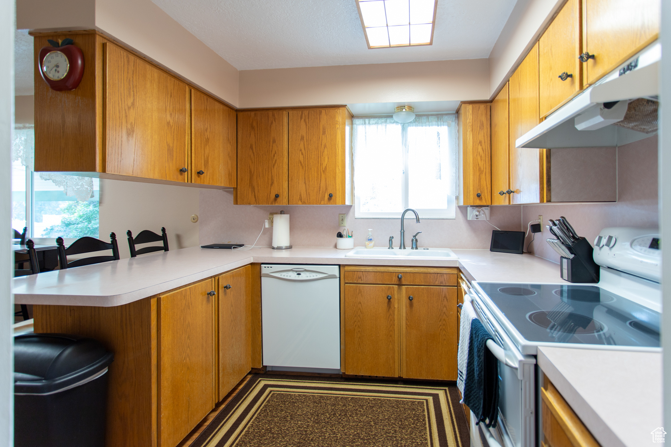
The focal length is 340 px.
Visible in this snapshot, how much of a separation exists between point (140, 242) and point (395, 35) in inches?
90.8

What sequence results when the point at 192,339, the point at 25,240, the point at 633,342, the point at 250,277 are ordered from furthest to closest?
the point at 25,240, the point at 250,277, the point at 192,339, the point at 633,342

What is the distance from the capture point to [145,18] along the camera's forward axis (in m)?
1.83

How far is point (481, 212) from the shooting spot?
109 inches

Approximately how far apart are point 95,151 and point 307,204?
143 cm

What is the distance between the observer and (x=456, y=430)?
6.04 feet

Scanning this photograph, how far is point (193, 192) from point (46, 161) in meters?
1.46

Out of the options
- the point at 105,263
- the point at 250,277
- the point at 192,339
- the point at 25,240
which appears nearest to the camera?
the point at 192,339

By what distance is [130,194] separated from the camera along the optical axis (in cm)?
293

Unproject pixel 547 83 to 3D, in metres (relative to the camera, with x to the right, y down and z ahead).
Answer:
(0.93, -0.62, 1.52)

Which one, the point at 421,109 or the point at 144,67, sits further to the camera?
the point at 421,109

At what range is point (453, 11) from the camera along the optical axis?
195 centimetres

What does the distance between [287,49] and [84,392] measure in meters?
2.25

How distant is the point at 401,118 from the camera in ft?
8.79

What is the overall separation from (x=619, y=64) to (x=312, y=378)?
7.70ft

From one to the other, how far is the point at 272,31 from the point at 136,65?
0.84m

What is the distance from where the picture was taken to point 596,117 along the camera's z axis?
3.34 feet

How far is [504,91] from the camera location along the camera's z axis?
85.8 inches

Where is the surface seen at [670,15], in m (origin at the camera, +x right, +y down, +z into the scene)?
(0.25, -0.16, 0.26)

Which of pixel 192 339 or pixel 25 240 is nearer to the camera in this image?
pixel 192 339

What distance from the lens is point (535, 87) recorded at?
1.65 metres

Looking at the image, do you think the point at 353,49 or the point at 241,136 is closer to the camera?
the point at 353,49

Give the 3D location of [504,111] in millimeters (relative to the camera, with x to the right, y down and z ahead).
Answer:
(1065, -707, 2176)
